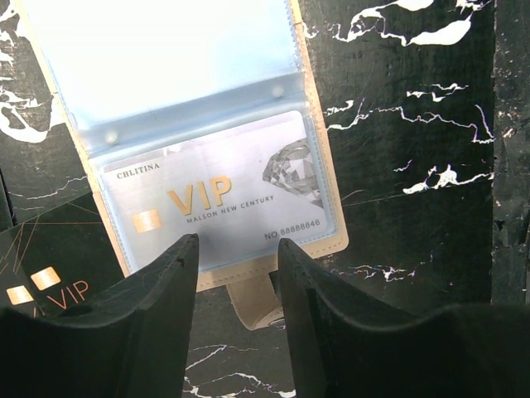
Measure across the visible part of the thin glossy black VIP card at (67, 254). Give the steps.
True size ≈ 4.2 cm
Edge pixels: (27, 274), (106, 236)
Size in pixels = √((106 - 27)² + (274 - 236)²) = 88 px
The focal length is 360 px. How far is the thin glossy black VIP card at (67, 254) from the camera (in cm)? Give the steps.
Distance = focal length · true size / size in pixels = 360 · 4.2 / 88 = 17.2 cm
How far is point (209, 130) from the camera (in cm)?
14.9
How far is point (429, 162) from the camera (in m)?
0.166
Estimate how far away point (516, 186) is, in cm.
17.7
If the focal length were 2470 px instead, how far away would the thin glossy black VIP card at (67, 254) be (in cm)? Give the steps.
Distance = focal length · true size / size in pixels = 2470 · 4.2 / 88 = 117.9 cm
